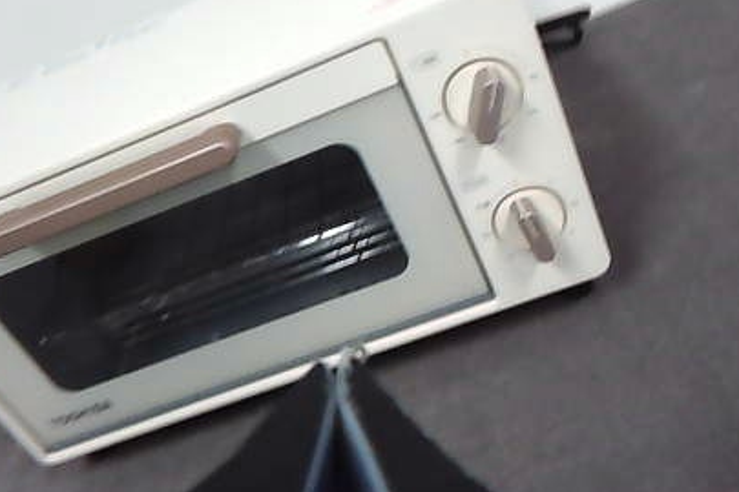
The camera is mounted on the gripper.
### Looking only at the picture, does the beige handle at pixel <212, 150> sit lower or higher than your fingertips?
Higher

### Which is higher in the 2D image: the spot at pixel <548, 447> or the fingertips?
The fingertips

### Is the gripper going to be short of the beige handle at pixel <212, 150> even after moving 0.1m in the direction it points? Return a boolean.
True

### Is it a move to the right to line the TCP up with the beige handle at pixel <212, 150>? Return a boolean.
False

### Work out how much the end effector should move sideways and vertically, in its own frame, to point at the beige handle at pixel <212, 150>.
Left by 0.057m, down by 0.030m

